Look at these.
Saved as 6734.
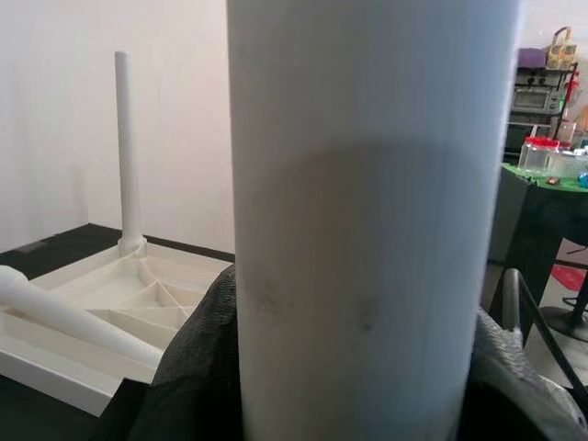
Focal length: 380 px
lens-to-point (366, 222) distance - 56 mm.
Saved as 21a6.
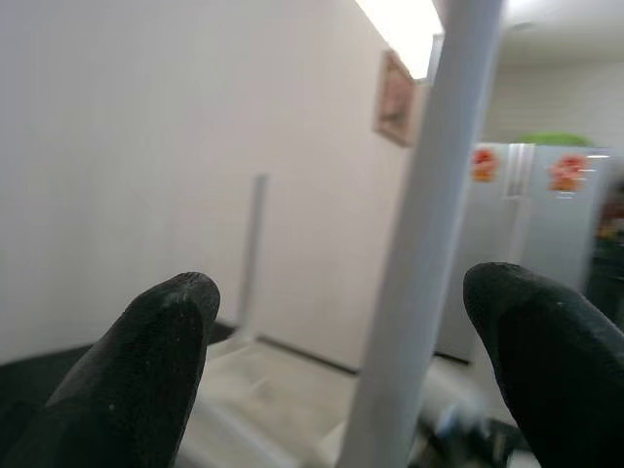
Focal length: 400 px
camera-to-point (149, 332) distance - 70 mm.
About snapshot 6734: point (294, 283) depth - 61 mm.
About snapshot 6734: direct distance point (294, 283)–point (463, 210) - 29 mm.
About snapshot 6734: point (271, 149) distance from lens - 58 mm.
